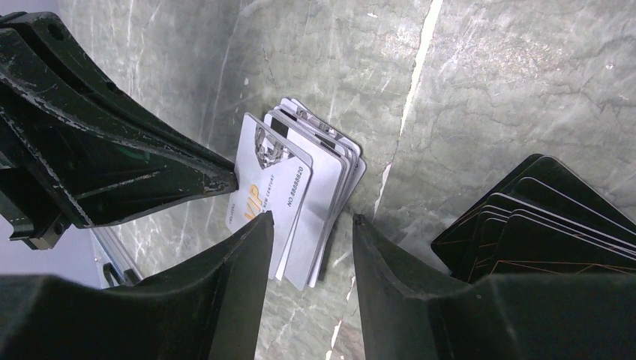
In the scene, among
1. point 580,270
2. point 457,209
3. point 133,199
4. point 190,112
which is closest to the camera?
point 580,270

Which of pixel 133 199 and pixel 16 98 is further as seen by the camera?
pixel 133 199

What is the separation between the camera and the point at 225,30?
188 mm

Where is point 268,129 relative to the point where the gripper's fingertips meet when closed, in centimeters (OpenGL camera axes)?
(-2.2, 4.4, -1.7)

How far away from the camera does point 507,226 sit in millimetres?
102

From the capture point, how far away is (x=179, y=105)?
25.0 cm

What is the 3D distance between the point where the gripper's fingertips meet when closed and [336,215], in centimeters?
1.5

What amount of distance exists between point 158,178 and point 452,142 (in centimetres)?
15.5

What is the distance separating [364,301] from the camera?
0.10m

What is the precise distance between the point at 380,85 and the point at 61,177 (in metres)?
0.16

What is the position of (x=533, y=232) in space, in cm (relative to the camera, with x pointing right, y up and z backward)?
(6.3, -1.6, -9.8)

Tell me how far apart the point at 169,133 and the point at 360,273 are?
13.2 centimetres

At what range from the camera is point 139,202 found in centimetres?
18.8

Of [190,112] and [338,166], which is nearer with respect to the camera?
[338,166]

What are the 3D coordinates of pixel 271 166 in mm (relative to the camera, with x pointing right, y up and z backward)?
(-28, 6, -172)

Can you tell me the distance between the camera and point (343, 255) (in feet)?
0.54

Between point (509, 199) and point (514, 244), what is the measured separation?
14 millimetres

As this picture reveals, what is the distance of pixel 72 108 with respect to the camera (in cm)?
14.6

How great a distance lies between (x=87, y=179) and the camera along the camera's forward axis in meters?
0.17

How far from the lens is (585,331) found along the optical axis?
0.097 feet

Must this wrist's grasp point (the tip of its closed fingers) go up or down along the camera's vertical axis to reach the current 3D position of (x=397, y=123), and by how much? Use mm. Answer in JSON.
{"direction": "up", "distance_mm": 40}

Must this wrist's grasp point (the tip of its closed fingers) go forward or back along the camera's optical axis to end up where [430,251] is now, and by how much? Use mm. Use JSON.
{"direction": "back", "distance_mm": 18}

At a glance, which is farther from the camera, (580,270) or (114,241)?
(114,241)

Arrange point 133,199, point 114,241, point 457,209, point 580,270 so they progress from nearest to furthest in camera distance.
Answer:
1. point 580,270
2. point 457,209
3. point 133,199
4. point 114,241

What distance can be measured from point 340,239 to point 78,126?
133mm

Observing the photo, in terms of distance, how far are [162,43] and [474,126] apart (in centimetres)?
23.6

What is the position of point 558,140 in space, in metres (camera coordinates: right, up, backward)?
(0.068, 0.011, -0.094)
